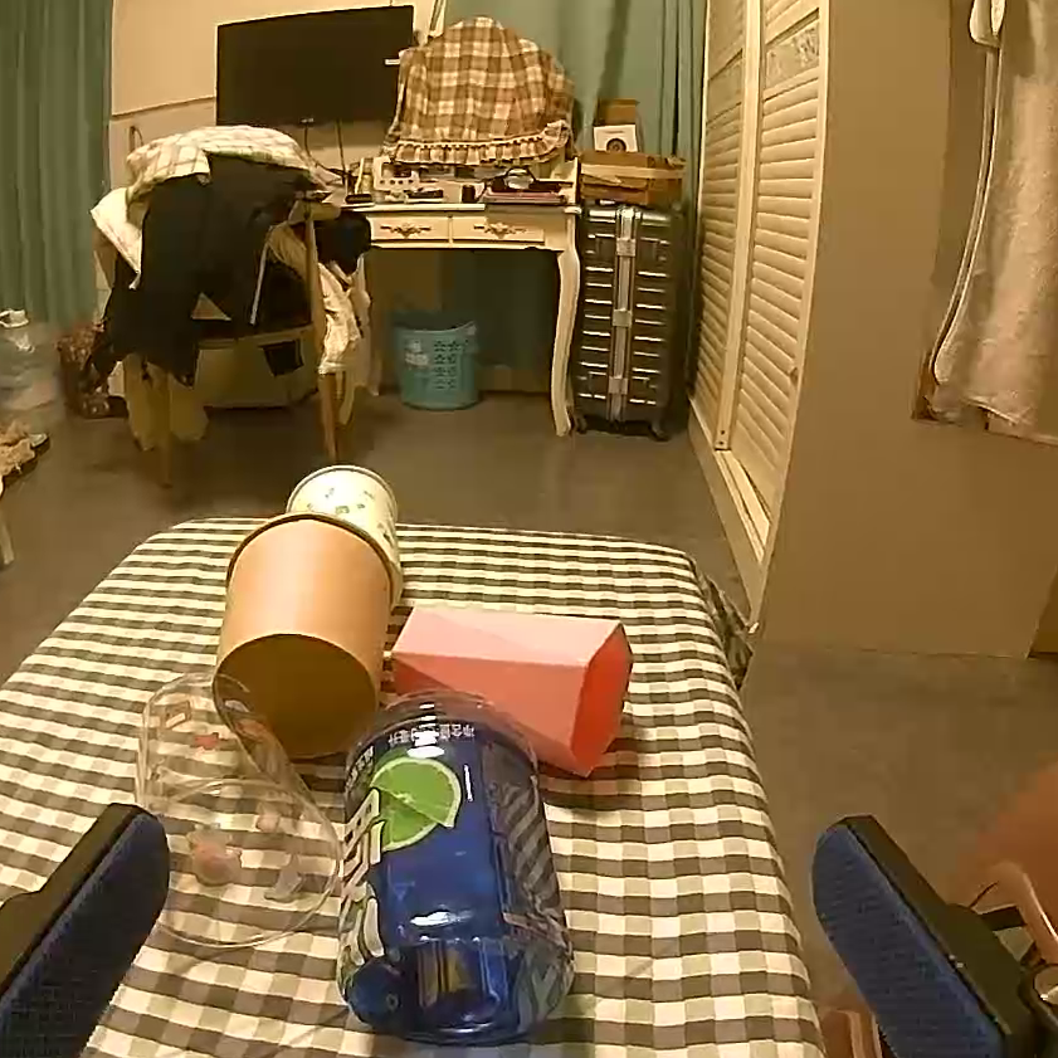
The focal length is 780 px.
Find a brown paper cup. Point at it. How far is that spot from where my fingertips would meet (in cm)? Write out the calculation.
Where the fingertips would meet: pixel (500, 803), depth ≈ 12.9 cm
Brown paper cup: pixel (308, 583), depth ≈ 32.9 cm
Forward = object depth − fingertip depth = 32.9 − 12.9 = 20.0 cm
Right of the fingertips ≈ -8.1 cm
Down from the fingertips ≈ -3.9 cm
Distance = √(forward² + right² + down²) = √(20.0² + (-8.1)² + (-3.9)²) = 21.9 cm
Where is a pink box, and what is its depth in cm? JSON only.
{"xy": [554, 674], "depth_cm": 30.4}
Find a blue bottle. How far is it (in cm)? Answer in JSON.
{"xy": [456, 946], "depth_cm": 18.6}
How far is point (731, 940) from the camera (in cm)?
24.4
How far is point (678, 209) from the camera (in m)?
2.091
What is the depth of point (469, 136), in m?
2.152
